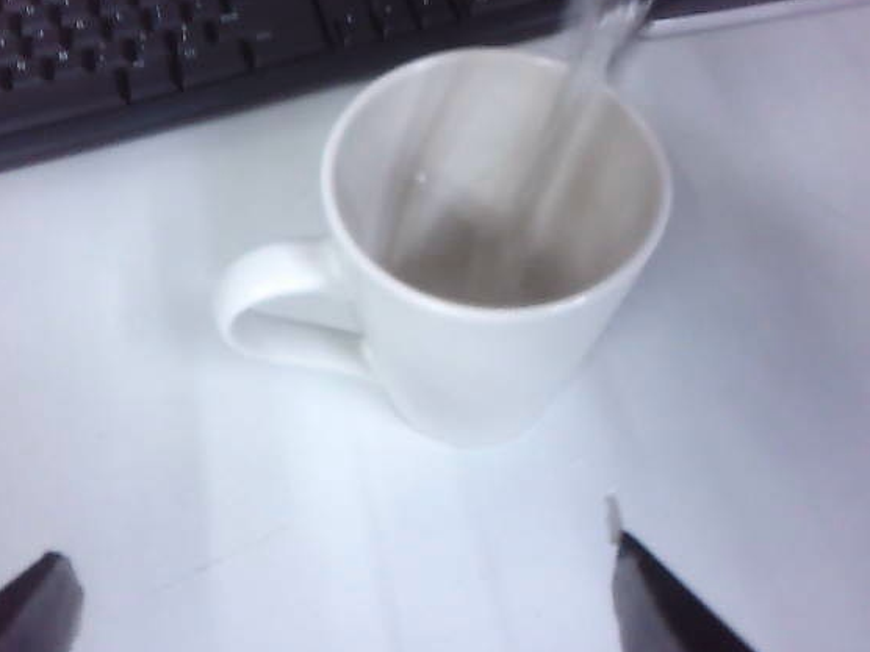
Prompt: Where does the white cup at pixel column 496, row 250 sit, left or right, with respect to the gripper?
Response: Hmm, right.

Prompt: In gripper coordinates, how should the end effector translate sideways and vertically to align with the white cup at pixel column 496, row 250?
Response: In the gripper's frame, pointing the fingers straight at the white cup at pixel column 496, row 250 calls for a shift of 4.1 cm to the right and 3.8 cm down.

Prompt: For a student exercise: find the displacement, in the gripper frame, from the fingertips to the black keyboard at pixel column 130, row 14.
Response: 12.9 cm to the left, 2.4 cm up and 30.4 cm forward, relative to the hand.

